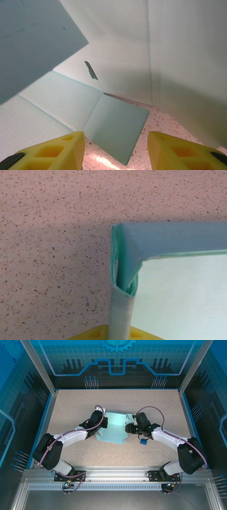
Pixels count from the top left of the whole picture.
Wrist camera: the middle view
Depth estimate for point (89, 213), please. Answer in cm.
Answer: Roughly 27.5 centimeters.
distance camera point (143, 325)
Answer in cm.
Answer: It's about 11.5 centimeters away.
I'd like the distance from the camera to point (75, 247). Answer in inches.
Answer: I'd estimate 9.7 inches.
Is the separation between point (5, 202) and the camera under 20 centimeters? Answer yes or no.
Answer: no
